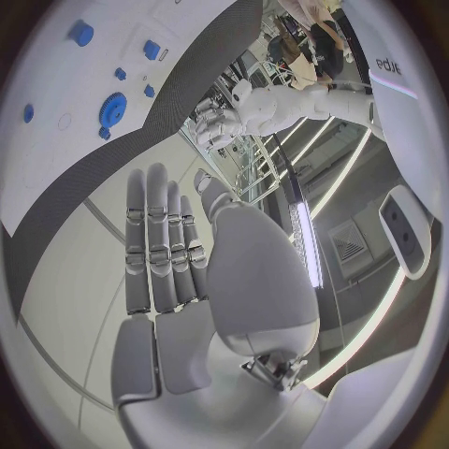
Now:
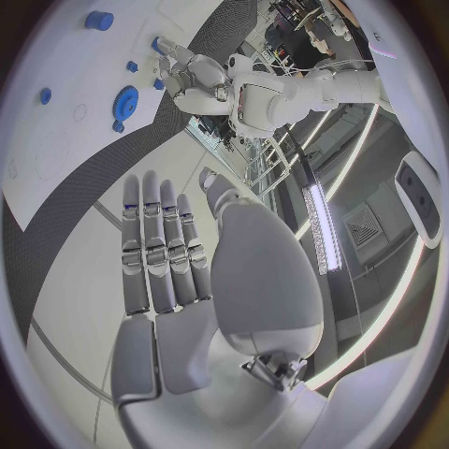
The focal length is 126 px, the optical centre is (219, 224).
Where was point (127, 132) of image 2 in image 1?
[114, 137]
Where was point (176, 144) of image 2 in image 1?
[168, 146]
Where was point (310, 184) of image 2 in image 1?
[296, 201]
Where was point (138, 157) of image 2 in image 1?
[126, 160]
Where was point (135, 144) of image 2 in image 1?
[123, 148]
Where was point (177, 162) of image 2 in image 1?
[167, 164]
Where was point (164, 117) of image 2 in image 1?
[154, 122]
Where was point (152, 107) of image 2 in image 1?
[142, 112]
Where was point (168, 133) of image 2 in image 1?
[159, 137]
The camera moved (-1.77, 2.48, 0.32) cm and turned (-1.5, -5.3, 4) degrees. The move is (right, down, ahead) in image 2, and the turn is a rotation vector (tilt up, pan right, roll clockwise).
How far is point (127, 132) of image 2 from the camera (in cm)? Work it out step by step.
In image 1: (114, 137)
Lens distortion: too large to triangulate
Depth ≈ 23.6 cm
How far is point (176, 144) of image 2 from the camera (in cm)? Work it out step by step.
In image 1: (168, 146)
Lens distortion: too large to triangulate
Depth ≈ 118.7 cm
